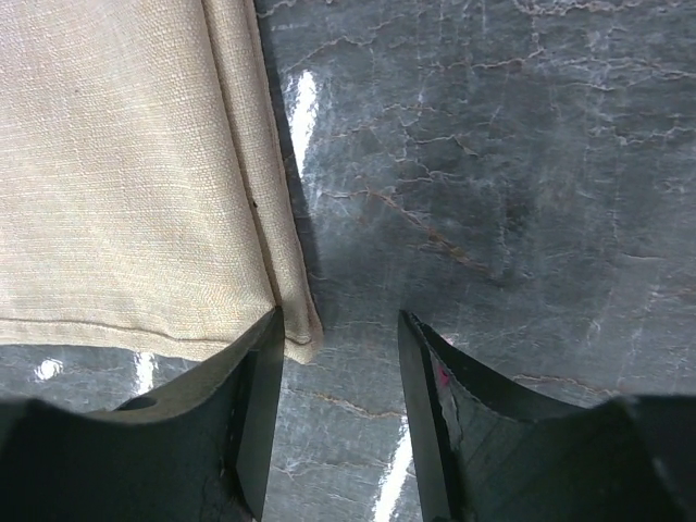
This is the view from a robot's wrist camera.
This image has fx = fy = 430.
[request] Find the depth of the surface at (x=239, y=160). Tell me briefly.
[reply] Looking through the camera, the surface at (x=239, y=160) is about 133 mm away.
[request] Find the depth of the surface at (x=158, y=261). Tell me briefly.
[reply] Looking through the camera, the surface at (x=158, y=261) is about 159 mm away.
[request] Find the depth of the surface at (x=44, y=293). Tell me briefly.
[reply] Looking through the camera, the surface at (x=44, y=293) is about 189 mm away.
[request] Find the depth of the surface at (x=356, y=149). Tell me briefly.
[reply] Looking through the camera, the surface at (x=356, y=149) is about 134 mm away.
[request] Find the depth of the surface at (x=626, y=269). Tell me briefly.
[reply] Looking through the camera, the surface at (x=626, y=269) is about 128 mm away.
